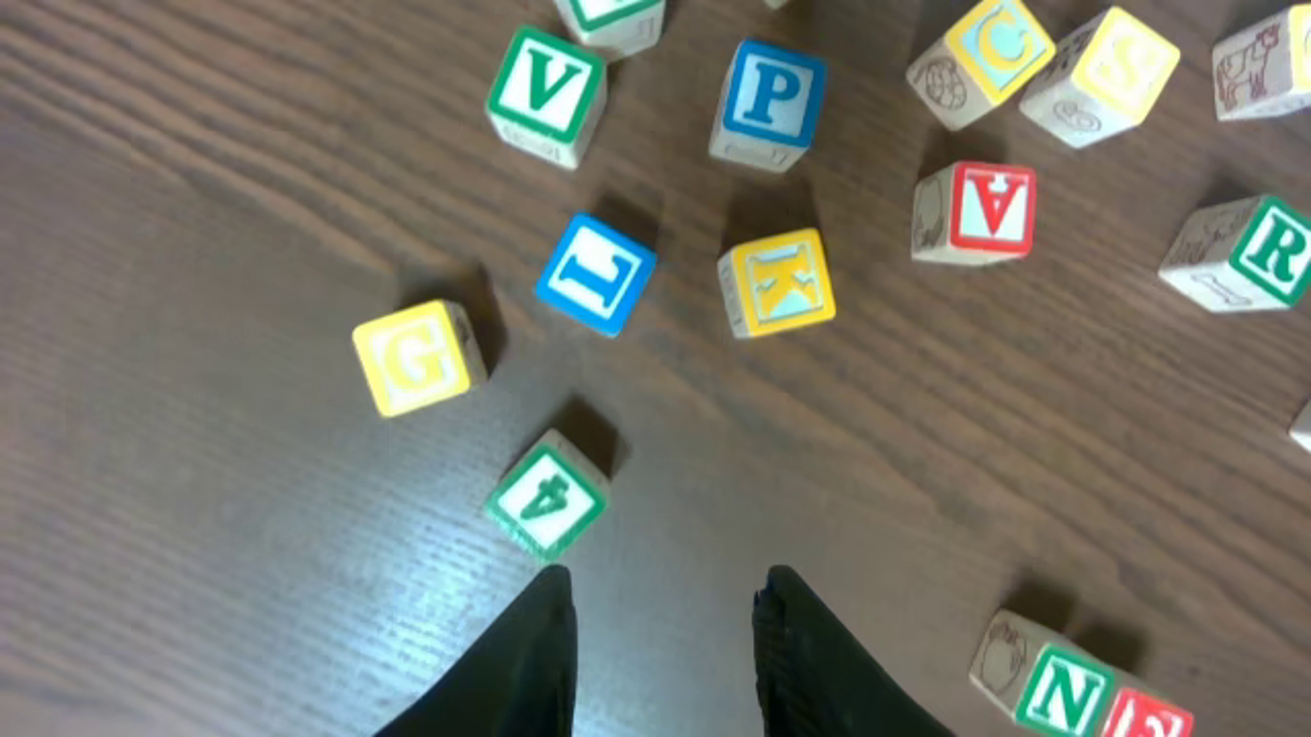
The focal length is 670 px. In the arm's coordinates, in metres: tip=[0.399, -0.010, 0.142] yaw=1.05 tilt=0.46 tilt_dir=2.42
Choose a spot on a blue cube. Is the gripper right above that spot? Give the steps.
Blue cube: at (599, 269)
Where the gripper would land: (617, 456)
Gap right in the picture ≈ -0.008 m
Gap up in the picture ≈ 0.064 m
Picture right, in the arm's axes = (cos(yaw), sin(yaw)) = (cos(1.05), sin(1.05)) = (0.498, 0.867)
Picture up, in the arm's axes = (-sin(yaw), cos(yaw)) = (-0.867, 0.498)
Move = gap right × picture right + gap up × picture up = -0.008 × (0.498, 0.867) + 0.064 × (-0.867, 0.498) = (-0.059, 0.025) m
Goal = tip + move = (0.399, -0.010) + (-0.059, 0.025) = (0.340, 0.015) m
Length of the move = √((-0.059)² + 0.025²) = 0.064 m
Lined up (within 0.02 m)? 0.064 ≥ 0.02, so no
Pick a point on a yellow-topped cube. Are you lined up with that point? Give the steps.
Yellow-topped cube: at (416, 347)
Where the gripper would land: (617, 456)
Gap right in the picture ≈ -0.065 m
Gap up in the picture ≈ 0.039 m
Picture right, in the arm's axes = (cos(yaw), sin(yaw)) = (cos(1.05), sin(1.05)) = (0.498, 0.867)
Picture up, in the arm's axes = (-sin(yaw), cos(yaw)) = (-0.867, 0.498)
Move = gap right × picture right + gap up × picture up = -0.065 × (0.498, 0.867) + 0.039 × (-0.867, 0.498) = (-0.066, -0.037) m
Goal = tip + move = (0.399, -0.010) + (-0.066, -0.037) = (0.333, -0.047) m
Length of the move = √((-0.066)² + (-0.037)²) = 0.076 m
Lined up (within 0.02 m)? 0.076 ≥ 0.02, so no
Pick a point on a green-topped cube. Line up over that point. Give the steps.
Green-topped cube: at (547, 500)
Where the gripper would land: (617, 456)
Gap right in the picture ≈ -0.024 m
Gap up in the picture ≈ -0.010 m
Picture right, in the arm's axes = (cos(yaw), sin(yaw)) = (cos(1.05), sin(1.05)) = (0.498, 0.867)
Picture up, in the arm's axes = (-sin(yaw), cos(yaw)) = (-0.867, 0.498)
Move = gap right × picture right + gap up × picture up = -0.024 × (0.498, 0.867) + (-0.010) × (-0.867, 0.498) = (-0.003, -0.026) m
Goal = tip + move = (0.399, -0.010) + (-0.003, -0.026) = (0.396, -0.036) m
Length of the move = √((-0.003)² + (-0.026)²) = 0.026 m
Lined up to begin with (within 0.02 m)? 0.026 ≥ 0.02, so no
